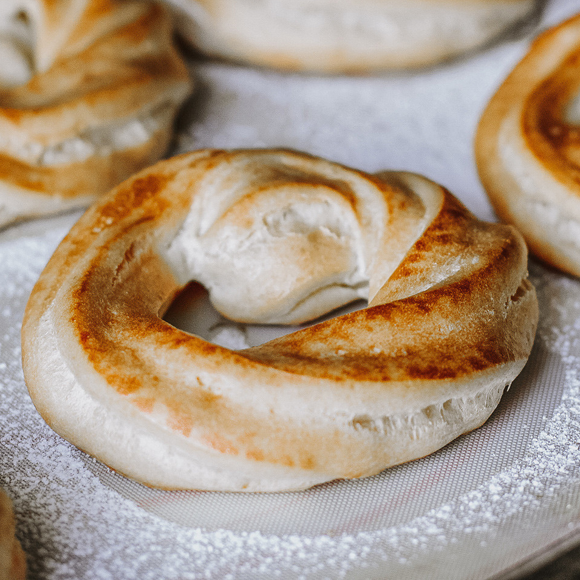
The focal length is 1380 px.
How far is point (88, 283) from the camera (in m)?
0.30
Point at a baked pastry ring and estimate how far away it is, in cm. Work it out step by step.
Location: (274, 277)
Opposite edges: (22, 339), (534, 302)
Apparent size = √((534 - 22)² + (339 - 302)²) = 513 px
Physical size ≈ 10.8 cm
Depth = focal length × physical size / apparent size = 1380 × 10.8 / 513 = 29.1 cm
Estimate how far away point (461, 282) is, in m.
0.29
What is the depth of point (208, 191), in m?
0.32
